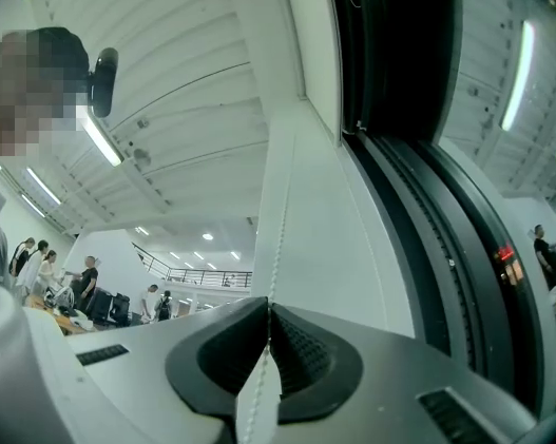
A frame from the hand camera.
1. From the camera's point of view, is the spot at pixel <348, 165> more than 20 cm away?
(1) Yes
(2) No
1
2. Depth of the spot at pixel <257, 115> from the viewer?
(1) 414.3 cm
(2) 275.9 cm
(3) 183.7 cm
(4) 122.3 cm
4
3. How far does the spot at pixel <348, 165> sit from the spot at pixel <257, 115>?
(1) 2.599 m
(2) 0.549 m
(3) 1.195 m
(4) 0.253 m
3
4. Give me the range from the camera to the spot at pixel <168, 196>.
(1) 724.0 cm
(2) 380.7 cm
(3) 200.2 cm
3
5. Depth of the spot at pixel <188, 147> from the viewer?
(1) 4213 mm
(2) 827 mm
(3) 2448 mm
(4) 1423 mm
4
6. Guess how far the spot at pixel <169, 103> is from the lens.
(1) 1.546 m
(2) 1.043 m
2
